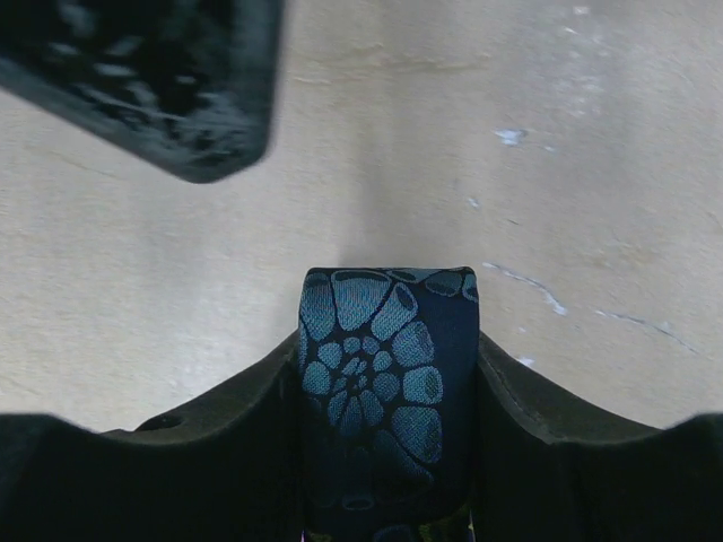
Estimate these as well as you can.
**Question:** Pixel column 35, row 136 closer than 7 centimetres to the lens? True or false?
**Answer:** False

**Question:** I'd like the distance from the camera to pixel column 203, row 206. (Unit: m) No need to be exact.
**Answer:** 0.15 metres

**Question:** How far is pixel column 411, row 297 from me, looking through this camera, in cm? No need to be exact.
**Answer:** 11 centimetres

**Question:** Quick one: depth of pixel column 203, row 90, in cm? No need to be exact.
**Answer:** 5 centimetres

